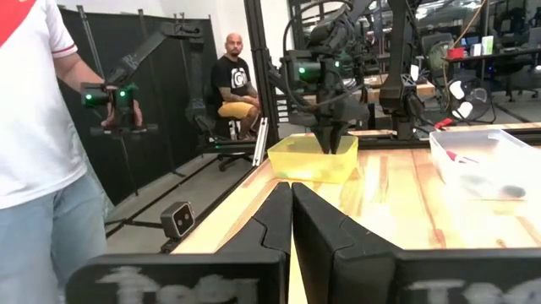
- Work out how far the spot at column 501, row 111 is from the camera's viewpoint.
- Maybe 326.8 cm.
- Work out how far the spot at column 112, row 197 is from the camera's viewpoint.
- Maybe 231.5 cm.
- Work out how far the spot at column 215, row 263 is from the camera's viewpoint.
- Maybe 3.4 cm.
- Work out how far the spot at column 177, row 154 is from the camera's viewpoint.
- Maybe 297.5 cm.
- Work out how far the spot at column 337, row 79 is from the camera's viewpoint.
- Maybe 55.4 cm.
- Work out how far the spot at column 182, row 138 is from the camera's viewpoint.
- Maybe 303.5 cm.
